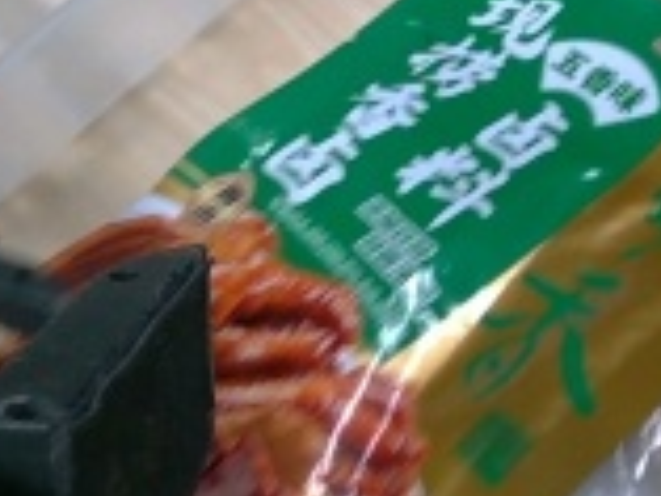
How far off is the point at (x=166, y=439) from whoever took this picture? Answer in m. 0.088 m
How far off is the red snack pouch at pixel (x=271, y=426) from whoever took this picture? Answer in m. 0.211 m
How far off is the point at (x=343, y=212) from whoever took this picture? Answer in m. 0.245 m
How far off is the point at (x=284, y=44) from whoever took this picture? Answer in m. 0.296 m
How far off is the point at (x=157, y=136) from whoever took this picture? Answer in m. 0.289 m
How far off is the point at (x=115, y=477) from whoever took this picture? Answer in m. 0.077 m
